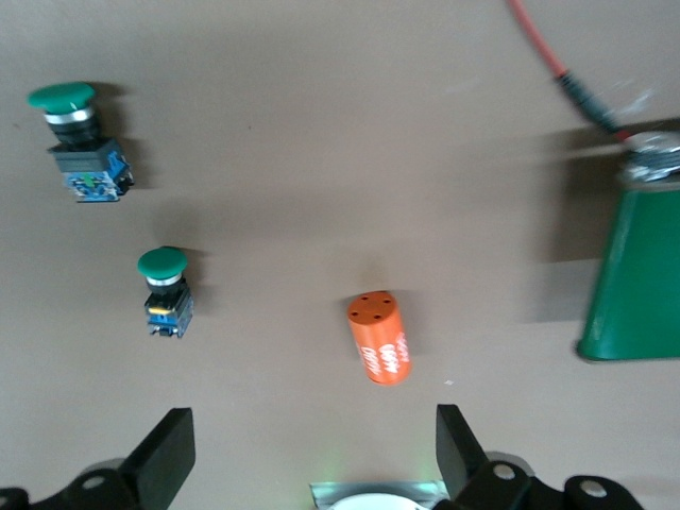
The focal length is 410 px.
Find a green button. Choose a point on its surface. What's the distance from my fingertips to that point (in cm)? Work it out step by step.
Where the fingertips would meet: at (317, 415), depth ≈ 16.4 cm
Green button: at (164, 262), depth ≈ 34.4 cm
Forward = object depth − fingertip depth = 34.4 − 16.4 = 18.0 cm
Right of the fingertips ≈ -14.0 cm
Down from the fingertips ≈ -5.9 cm
Straight-line distance = √(forward² + right² + down²) = √(18.0² + (-14.0)² + (-5.9)²) = 23.6 cm
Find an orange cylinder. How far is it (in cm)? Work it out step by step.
Pixel: (374, 316)
Opposite edges: (367, 293), (393, 383)
Apparent size = √((393 − 367)² + (383 − 293)²) = 94 px
True size ≈ 8.7 cm
Distance from the camera = focal length × true size ÷ apparent size = 410 × 8.7 ÷ 94 = 37.9 cm
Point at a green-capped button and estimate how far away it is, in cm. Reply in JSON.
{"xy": [62, 98], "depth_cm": 26.6}
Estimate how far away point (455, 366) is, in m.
0.432
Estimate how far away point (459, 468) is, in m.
0.118
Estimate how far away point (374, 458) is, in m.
0.533
